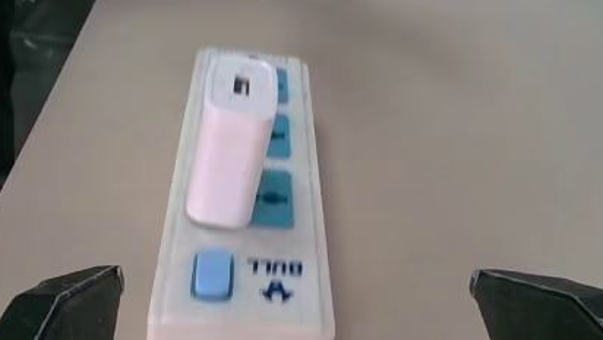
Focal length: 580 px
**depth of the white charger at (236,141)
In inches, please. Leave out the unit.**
7.0

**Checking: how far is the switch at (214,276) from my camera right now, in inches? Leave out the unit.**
7.1

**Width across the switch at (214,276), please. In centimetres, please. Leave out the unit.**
1.3

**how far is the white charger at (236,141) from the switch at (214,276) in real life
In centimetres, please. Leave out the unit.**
4.2

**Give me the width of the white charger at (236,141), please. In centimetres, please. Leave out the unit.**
2.1

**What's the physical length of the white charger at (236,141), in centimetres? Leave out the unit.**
5.8

